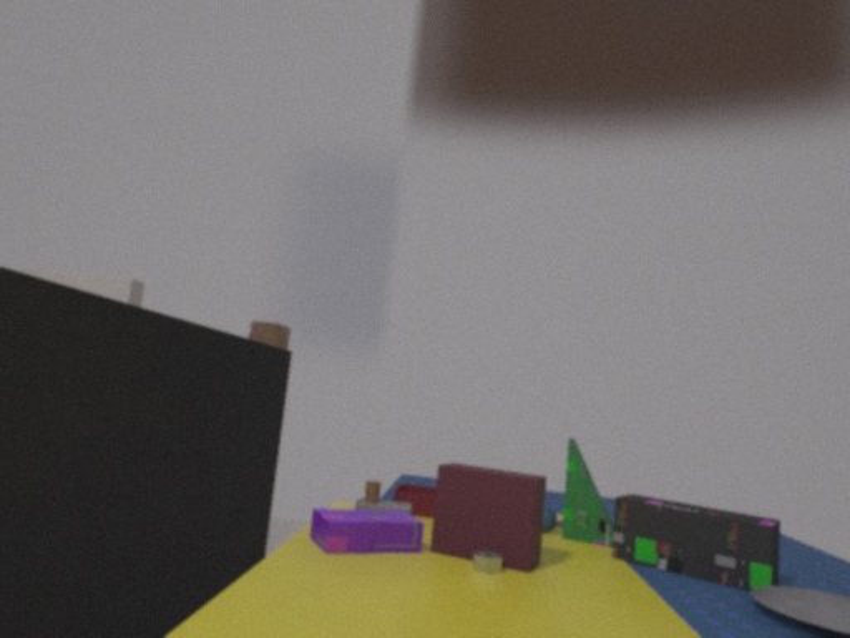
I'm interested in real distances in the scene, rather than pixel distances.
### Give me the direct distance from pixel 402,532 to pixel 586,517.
about 0.329 m

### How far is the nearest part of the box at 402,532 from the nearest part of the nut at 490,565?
about 0.071 m

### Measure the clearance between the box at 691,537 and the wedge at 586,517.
about 0.016 m

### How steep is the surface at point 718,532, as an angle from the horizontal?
about 90°

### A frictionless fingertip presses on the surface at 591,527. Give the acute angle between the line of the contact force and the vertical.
about 90°

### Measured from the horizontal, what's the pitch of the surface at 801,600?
about 15°

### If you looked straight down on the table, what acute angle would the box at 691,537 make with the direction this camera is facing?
about 52°

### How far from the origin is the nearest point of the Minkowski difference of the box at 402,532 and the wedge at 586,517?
about 0.272 m

